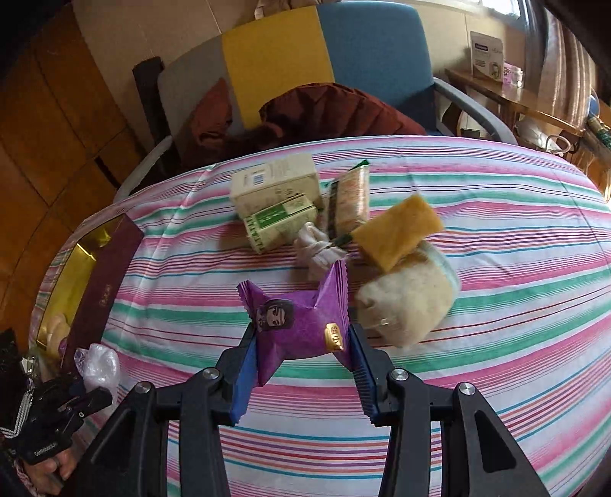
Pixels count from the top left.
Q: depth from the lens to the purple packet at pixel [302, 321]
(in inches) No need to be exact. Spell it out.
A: four inches
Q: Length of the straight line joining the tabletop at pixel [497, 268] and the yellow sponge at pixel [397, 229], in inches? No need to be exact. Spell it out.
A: five inches
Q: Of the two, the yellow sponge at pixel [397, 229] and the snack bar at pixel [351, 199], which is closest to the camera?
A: the yellow sponge
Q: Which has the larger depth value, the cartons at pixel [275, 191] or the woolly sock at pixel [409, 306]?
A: the cartons
